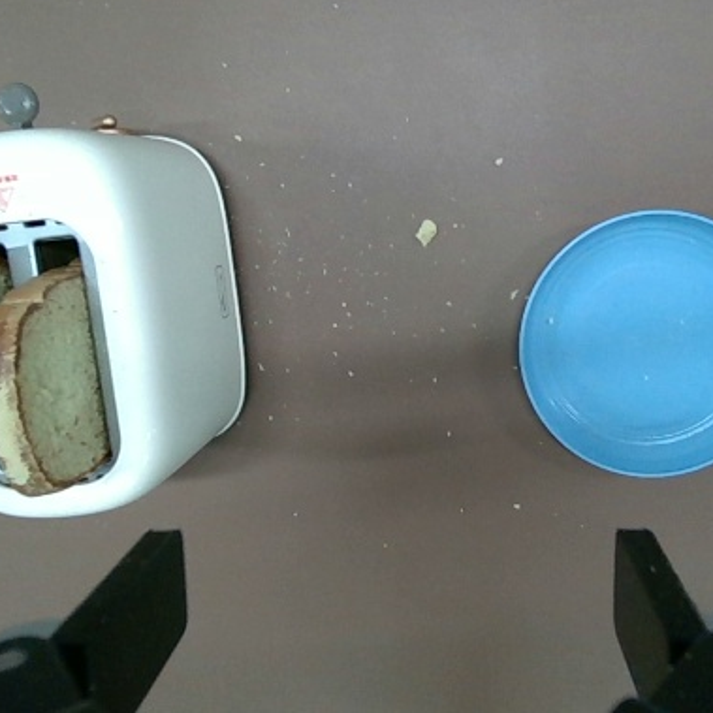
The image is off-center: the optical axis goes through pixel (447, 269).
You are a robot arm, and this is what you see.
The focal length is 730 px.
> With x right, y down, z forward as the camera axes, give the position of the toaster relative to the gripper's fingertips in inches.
[-6.8, -4.0, 9.3]
